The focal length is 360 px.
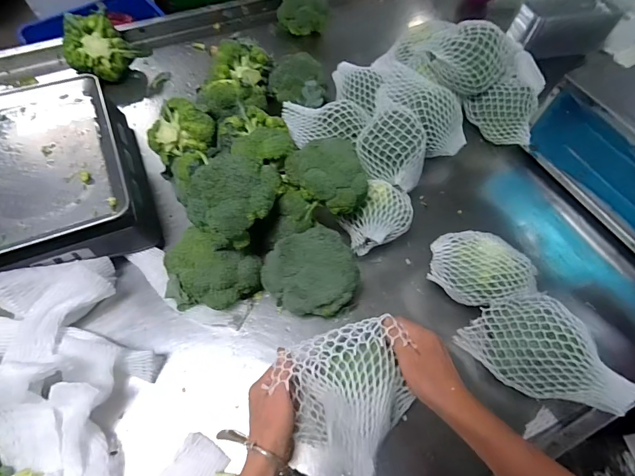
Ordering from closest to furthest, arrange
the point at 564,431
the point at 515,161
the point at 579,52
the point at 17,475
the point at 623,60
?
1. the point at 17,475
2. the point at 564,431
3. the point at 623,60
4. the point at 515,161
5. the point at 579,52

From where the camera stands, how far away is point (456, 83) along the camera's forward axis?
2.238ft

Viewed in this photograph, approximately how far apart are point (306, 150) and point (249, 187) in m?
0.10

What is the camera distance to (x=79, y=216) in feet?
1.72

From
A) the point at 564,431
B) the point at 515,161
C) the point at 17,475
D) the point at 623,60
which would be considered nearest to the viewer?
the point at 17,475

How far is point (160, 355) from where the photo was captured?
53.2 cm

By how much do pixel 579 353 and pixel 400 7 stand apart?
0.98 metres

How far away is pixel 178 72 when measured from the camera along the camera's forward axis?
80.7 cm

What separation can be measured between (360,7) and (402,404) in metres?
1.04

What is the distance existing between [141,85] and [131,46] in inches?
3.03

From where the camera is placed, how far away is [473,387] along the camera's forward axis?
562 millimetres

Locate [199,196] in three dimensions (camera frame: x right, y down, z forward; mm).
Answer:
(-150, -53, 459)

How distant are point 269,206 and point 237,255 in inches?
3.75

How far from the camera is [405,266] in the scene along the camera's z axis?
0.61 m

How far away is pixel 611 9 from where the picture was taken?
0.80 meters

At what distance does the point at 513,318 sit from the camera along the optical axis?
506 mm

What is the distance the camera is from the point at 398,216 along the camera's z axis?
1.831 feet

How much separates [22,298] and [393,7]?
109.4cm

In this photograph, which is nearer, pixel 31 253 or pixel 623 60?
pixel 31 253

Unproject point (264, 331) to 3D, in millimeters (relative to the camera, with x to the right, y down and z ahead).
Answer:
(-82, 144, 560)

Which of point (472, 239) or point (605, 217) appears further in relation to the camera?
point (605, 217)

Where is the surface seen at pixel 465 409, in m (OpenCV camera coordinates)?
(0.150, 0.174, 0.368)

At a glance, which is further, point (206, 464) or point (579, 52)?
point (579, 52)
